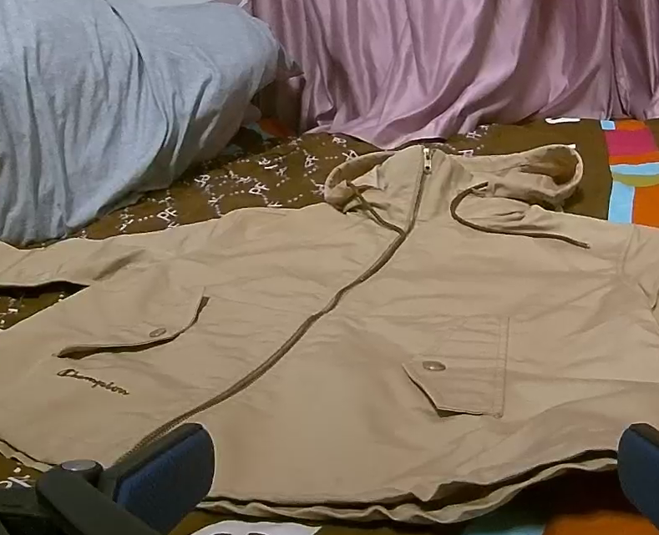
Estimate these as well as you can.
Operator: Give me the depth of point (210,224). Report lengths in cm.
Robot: About 81.0 cm from the camera.
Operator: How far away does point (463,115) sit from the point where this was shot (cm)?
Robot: Its depth is about 117.1 cm.
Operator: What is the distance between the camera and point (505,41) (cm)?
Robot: Point (505,41) sits about 121.7 cm away.
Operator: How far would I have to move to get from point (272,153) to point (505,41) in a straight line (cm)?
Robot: That's roughly 54.1 cm.
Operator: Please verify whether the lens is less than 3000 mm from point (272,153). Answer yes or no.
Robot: Yes.
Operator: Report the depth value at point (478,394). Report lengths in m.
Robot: I'd estimate 0.337 m.
